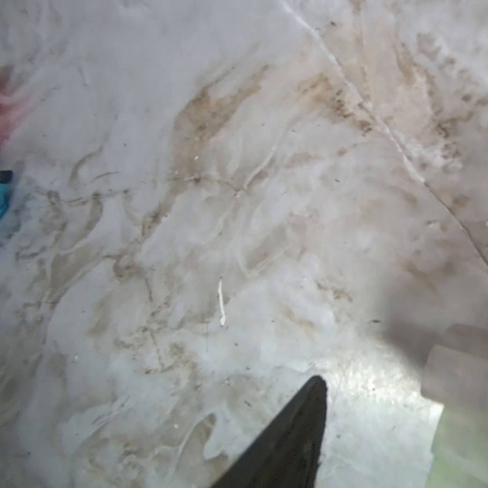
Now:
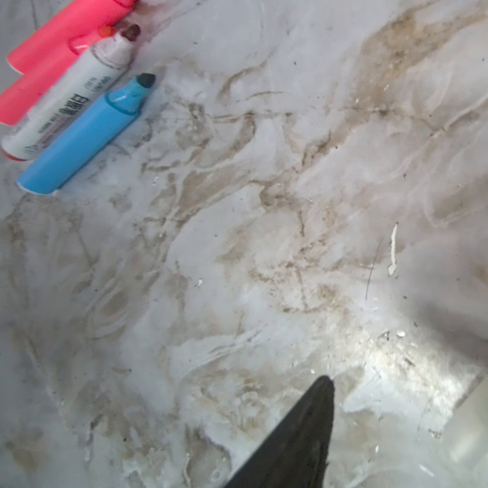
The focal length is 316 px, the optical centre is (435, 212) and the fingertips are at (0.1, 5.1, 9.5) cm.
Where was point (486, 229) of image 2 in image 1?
[287, 273]
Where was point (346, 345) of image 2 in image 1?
[198, 396]
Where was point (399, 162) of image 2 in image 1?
[215, 223]
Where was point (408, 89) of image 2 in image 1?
[212, 157]
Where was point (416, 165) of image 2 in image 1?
[228, 224]
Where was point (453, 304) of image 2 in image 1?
[272, 345]
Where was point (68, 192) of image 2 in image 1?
out of view
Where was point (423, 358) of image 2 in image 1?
[257, 398]
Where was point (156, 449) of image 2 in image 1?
out of view
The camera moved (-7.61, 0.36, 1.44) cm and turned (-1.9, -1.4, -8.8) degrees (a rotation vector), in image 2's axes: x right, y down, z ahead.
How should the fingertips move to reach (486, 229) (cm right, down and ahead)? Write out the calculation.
In image 1: (287, 273)
Lens distortion: small
With the camera's turn undone = (287, 273) rotated by (1.9, 1.4, 8.8) degrees = (290, 239)
Shift in x = 290 − 486 = -196 px
Pixels from centre = 290 − 435 = -145 px
Depth = (focal length × move right − pixels from centre × move ahead) / shift = (316 × (-7.61) − (-145) × 1.44) / (-196) = (-2404.76 − (-208.8)) / (-196) = -2195.96 / (-196) = 11.2 cm
Right of the camera = (x − centre x) × depth / focal length = (486 − 435) × 11.2 / 316 = 1.8 cm
Down from the camera = (y − centre y) × depth / focal length = (229 − 212) × 11.2 / 316 = 0.6 cm
Offset = (right, down, depth) − fingertips = (1.8, 0.6, 11.2) − (0.1, 5.1, 9.5) = (1.7, -4.5, 1.7) cm
Between the fingers? no
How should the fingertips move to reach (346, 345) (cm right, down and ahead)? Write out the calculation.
In image 1: (198, 396)
Lens distortion: small
With the camera's turn undone = (198, 396) rotated by (1.9, 1.4, 8.8) degrees = (190, 343)
Shift in x = 190 − 346 = -156 px
Pixels from centre = 190 − 435 = -245 px
Depth = (focal length × move right − pixels from centre × move ahead) / shift = (316 × (-7.61) − (-245) × 1.44) / (-156) = (-2404.76 − (-352.8)) / (-156) = -2051.96 / (-156) = 13.2 cm
Right of the camera ≈ -3.7 cm
Down from the camera ≈ 5.1 cm
Offset = (right, down, depth) − fingertips = (-3.7, 5.1, 13.2) − (0.1, 5.1, 9.5) = (-3.8, 0.0, 3.7) cm
Between the fingers? no
